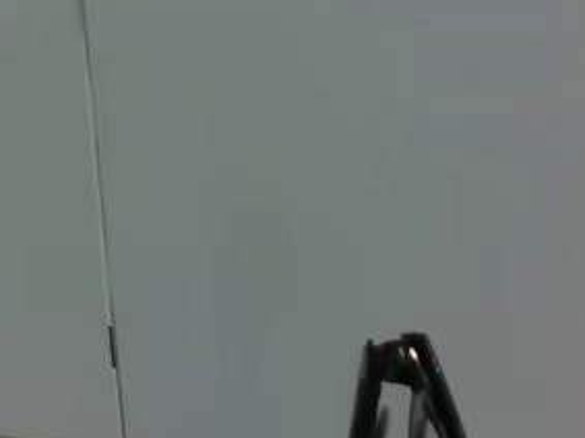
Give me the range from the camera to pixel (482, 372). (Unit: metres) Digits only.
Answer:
0.807
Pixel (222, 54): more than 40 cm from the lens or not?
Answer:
yes
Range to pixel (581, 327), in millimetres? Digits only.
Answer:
815
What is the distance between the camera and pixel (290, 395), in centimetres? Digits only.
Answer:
79.2
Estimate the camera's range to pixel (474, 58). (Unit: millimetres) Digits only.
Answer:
838
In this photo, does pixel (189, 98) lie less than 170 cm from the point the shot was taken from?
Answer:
yes
